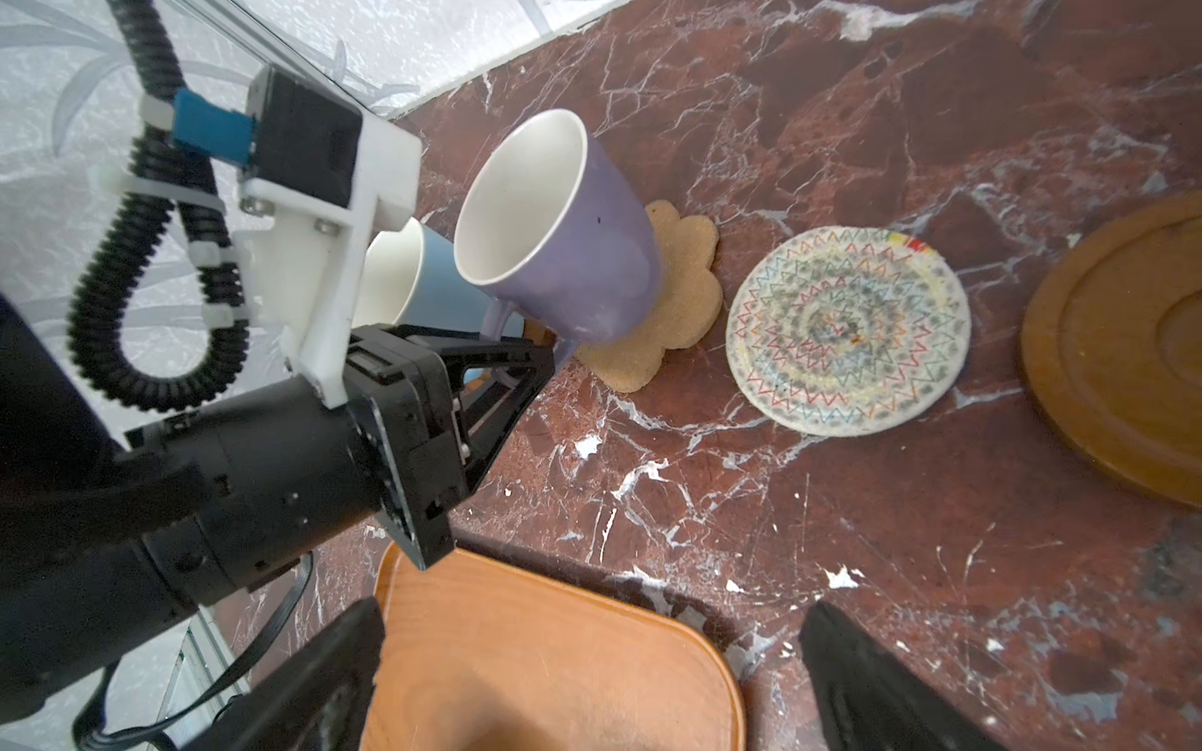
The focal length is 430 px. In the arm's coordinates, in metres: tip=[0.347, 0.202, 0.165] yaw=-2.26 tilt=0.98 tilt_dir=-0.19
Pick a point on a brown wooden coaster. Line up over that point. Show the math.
Brown wooden coaster: pixel (623, 361)
Spot straight below the gripper: (760, 576)
Error right in the image ≈ -0.067 m
Error up in the image ≈ 0.122 m
Image right, in the arm's axes = (cos(yaw), sin(yaw)) = (cos(-2.26), sin(-2.26)) = (-0.636, -0.772)
Image up, in the arm's axes = (-sin(yaw), cos(yaw)) = (0.772, -0.636)
Move = error right × image right + error up × image up = -0.067 × (-0.636, -0.772) + 0.122 × (0.772, -0.636) = (0.137, -0.026) m
Goal = tip + move = (0.347, 0.202) + (0.137, -0.026) = (0.484, 0.176) m
Length of the move = √(0.137² + (-0.026)²) = 0.139 m
Lined up to begin with (within 0.02 m)? 0.139 ≥ 0.02, so no
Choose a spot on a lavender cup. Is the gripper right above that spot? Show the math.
Lavender cup: pixel (557, 246)
Spot straight below the gripper: (760, 576)
Error right in the image ≈ -0.035 m
Error up in the image ≈ 0.127 m
Image right, in the arm's axes = (cos(yaw), sin(yaw)) = (cos(-2.26), sin(-2.26)) = (-0.636, -0.772)
Image up, in the arm's axes = (-sin(yaw), cos(yaw)) = (0.772, -0.636)
Move = error right × image right + error up × image up = -0.035 × (-0.636, -0.772) + 0.127 × (0.772, -0.636) = (0.120, -0.054) m
Goal = tip + move = (0.347, 0.202) + (0.120, -0.054) = (0.467, 0.148) m
Length of the move = √(0.120² + (-0.054)²) = 0.132 m
Lined up (within 0.02 m)? 0.132 ≥ 0.02, so no
